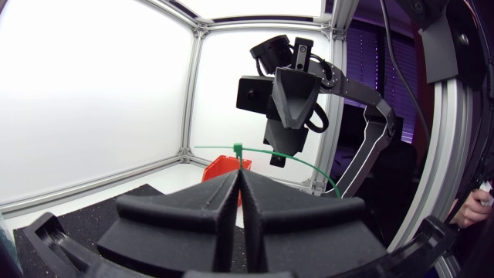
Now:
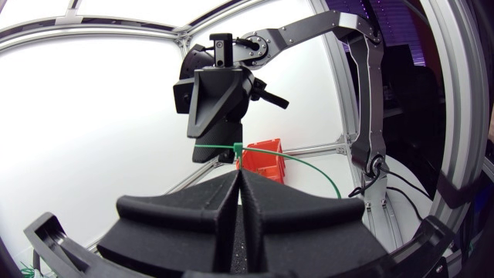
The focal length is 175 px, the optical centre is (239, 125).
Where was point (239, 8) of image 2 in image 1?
[266, 26]
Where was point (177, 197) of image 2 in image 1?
on the gripper
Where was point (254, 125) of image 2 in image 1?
[232, 139]
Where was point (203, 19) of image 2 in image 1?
[227, 21]
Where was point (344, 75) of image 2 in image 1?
[334, 128]
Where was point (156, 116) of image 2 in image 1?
[146, 94]
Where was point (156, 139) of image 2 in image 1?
[138, 116]
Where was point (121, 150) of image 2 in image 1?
[102, 114]
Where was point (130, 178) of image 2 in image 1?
[100, 144]
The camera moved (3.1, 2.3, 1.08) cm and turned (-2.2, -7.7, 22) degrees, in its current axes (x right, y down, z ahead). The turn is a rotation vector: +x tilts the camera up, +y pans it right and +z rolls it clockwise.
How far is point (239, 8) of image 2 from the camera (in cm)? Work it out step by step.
Same point in image 1: (266, 26)
Lens distortion: too large to triangulate
Depth ≈ 71.0 cm
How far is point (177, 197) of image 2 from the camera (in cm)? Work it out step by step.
Same point in image 1: it moves with the camera, so can't triangulate
Depth ≈ 5.0 cm
